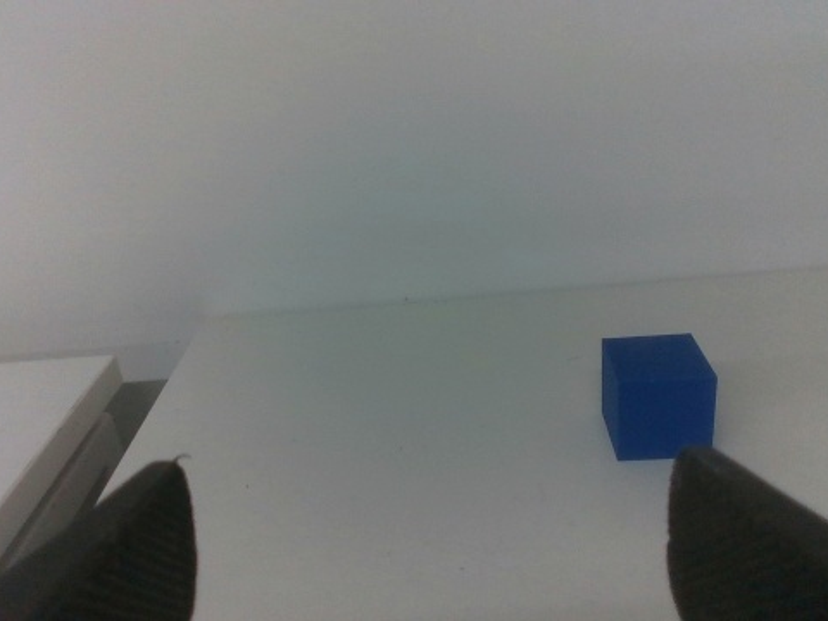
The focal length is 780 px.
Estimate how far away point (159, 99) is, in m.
0.579
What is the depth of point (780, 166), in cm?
58.6
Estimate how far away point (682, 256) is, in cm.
62.0
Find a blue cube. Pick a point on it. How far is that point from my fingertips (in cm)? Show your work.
Where the fingertips would meet: at (430, 514), depth ≈ 11.9 cm
Blue cube: at (656, 370), depth ≈ 40.4 cm
Ahead = object depth - fingertip depth = 40.4 - 11.9 = 28.5 cm
Right of the fingertips ≈ 12.6 cm
Down from the fingertips ≈ -0.1 cm
Straight-line distance = √(ahead² + right² + down²) = √(28.5² + 12.6² + (-0.1)²) = 31.2 cm
